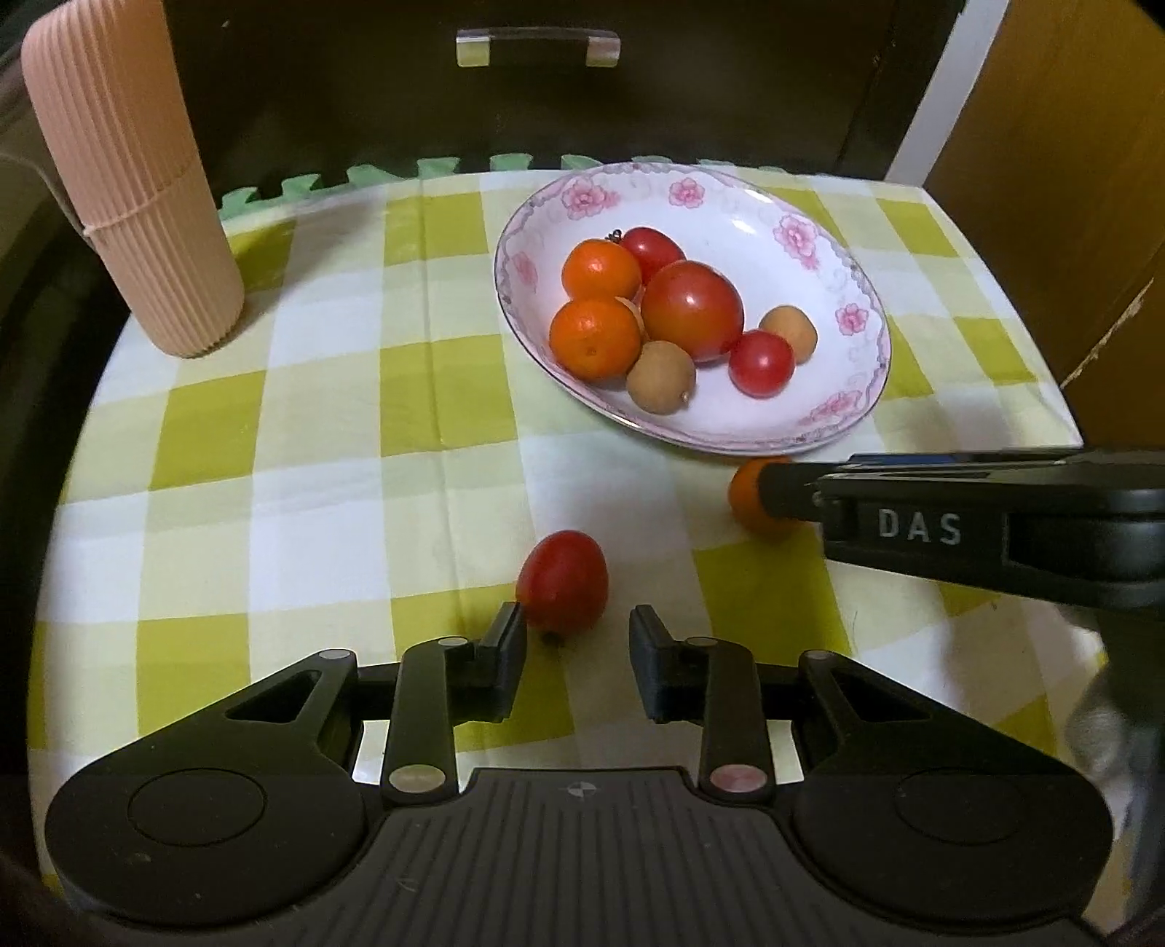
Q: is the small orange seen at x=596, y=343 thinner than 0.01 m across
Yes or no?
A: no
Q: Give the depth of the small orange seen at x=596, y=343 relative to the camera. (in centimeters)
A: 18.7
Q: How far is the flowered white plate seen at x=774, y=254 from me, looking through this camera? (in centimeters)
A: 26.4
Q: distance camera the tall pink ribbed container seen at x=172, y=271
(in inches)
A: 6.6
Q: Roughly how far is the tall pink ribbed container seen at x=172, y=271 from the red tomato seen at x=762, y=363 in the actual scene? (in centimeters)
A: 25.6
